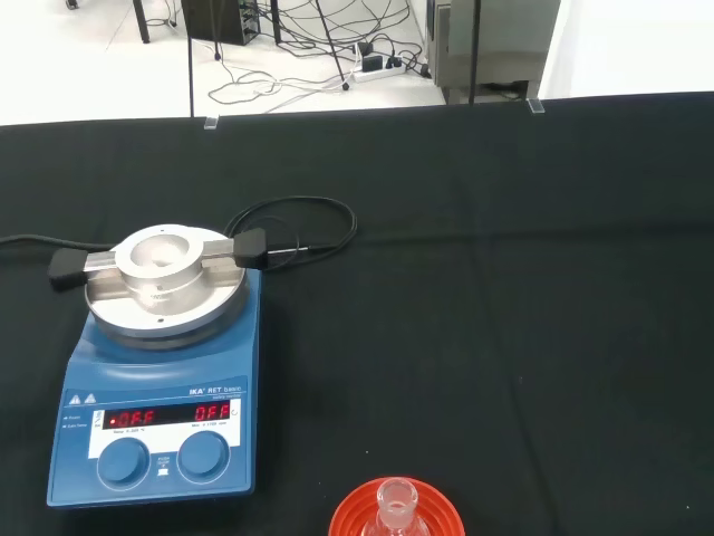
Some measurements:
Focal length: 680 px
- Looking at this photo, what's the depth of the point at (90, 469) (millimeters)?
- 529 mm
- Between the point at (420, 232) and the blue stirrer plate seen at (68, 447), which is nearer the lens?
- The blue stirrer plate seen at (68, 447)
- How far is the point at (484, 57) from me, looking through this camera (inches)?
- 90.4 in
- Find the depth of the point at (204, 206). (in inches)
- 33.7 in
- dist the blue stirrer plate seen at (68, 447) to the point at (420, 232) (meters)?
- 0.442 m
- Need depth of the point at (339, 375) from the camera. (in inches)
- 25.3 in
